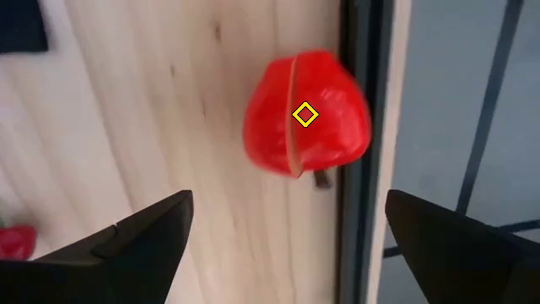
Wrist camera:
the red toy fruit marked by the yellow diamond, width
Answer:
Around 0.056 meters
